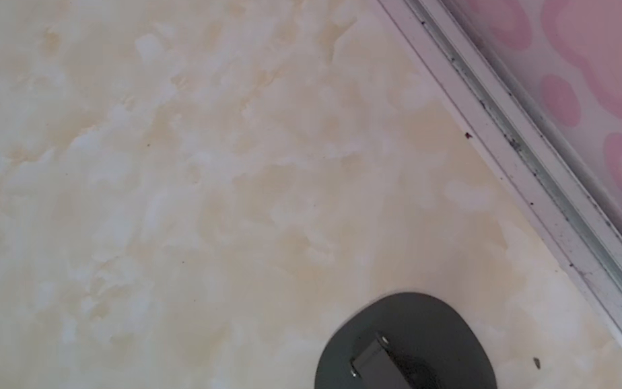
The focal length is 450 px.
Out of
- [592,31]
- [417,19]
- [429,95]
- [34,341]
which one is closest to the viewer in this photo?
[592,31]

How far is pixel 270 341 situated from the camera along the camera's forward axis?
0.231m

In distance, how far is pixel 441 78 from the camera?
0.276 meters

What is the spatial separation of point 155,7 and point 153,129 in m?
0.065

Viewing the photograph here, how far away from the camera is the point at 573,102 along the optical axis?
22.5 centimetres

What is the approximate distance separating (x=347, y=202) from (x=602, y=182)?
15.4 centimetres

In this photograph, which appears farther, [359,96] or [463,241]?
[359,96]

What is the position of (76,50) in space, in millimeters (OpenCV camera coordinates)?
(-121, -73, 288)

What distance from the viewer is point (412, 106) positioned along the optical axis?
23.2cm

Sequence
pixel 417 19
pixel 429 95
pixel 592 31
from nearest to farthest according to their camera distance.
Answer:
pixel 592 31 < pixel 429 95 < pixel 417 19

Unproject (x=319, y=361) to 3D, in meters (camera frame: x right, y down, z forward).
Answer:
(0.006, 0.076, 0.222)

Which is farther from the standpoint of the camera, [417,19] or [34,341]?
[417,19]

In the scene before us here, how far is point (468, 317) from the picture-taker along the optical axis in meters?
0.206

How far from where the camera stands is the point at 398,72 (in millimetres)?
238

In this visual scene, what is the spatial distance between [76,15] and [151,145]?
0.279 ft

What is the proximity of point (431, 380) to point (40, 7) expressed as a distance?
0.930ft

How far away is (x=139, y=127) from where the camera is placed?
0.886ft

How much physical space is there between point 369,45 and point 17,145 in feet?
0.632

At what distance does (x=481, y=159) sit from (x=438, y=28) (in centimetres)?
10.5

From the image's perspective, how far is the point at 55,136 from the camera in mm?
282

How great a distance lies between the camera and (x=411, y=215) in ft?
0.730

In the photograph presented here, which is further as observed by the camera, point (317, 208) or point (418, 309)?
point (317, 208)

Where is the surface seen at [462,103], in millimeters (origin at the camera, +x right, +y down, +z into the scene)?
(95, -53, 269)
